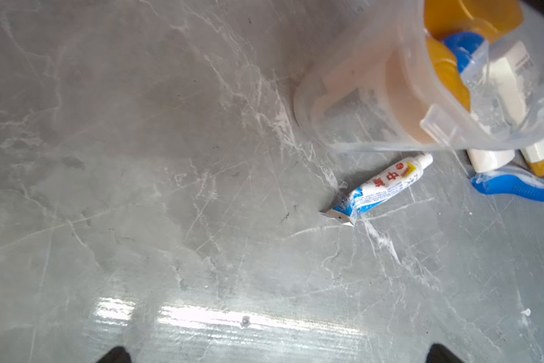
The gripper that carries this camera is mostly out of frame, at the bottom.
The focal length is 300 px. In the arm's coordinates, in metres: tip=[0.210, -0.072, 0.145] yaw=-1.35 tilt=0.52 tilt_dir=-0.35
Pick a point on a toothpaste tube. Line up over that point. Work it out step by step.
Toothpaste tube: at (404, 172)
Spot straight below the gripper: (226, 258)
Offset right in the image ≈ 0.140 m
Offset up in the image ≈ 0.060 m
Image right, in the arm's axes = (cos(yaw), sin(yaw)) = (cos(-1.35), sin(-1.35)) = (0.219, -0.976)
Image up, in the arm's axes = (-sin(yaw), cos(yaw)) = (0.976, 0.219)
Move = offset right · image right + offset up · image up = 0.140 · (0.219, -0.976) + 0.060 · (0.976, 0.219) = (0.089, -0.124) m
New position = tip + move = (0.210, -0.072) + (0.089, -0.124) = (0.299, -0.196) m
Length of the move = √(0.089² + (-0.124)²) = 0.153 m
Lined up to begin with (within 0.02 m)? 0.153 ≥ 0.02, so no
